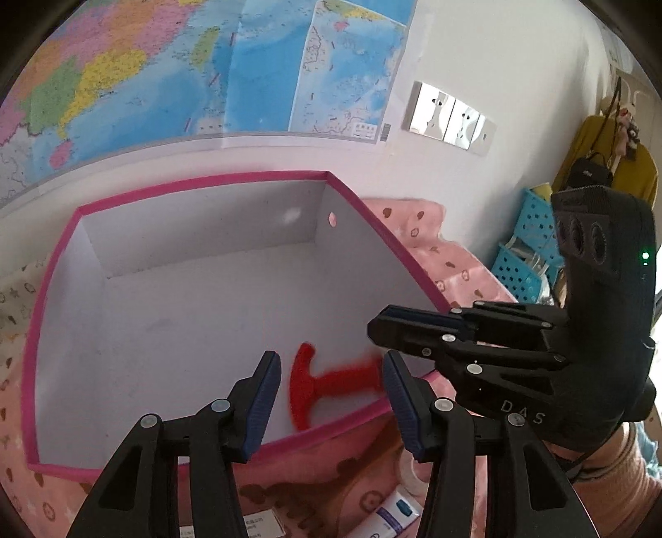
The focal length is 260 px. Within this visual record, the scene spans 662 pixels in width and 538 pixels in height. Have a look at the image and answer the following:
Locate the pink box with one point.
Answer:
[54,265]

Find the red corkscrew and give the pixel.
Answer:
(327, 383)

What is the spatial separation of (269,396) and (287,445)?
0.023m

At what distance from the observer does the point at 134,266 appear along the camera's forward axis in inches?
9.17

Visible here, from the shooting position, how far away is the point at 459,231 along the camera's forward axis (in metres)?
0.580

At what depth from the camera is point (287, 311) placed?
25.9cm

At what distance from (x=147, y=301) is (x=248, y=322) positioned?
0.391 feet

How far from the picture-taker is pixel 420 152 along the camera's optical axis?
13.99 inches

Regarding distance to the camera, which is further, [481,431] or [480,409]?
[480,409]

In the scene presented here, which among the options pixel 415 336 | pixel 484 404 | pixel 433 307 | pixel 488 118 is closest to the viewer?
pixel 484 404

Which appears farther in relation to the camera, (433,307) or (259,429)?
(433,307)

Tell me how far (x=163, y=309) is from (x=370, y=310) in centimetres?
21.6

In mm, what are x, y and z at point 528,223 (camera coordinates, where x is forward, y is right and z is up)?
(618, 631, 218)

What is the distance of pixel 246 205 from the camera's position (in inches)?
10.14

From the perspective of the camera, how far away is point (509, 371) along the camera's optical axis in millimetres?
87

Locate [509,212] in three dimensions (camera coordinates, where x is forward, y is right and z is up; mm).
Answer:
(645, 570, 253)

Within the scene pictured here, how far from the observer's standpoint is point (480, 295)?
0.360m

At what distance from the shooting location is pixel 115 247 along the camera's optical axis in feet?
0.664

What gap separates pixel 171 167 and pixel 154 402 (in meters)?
0.236
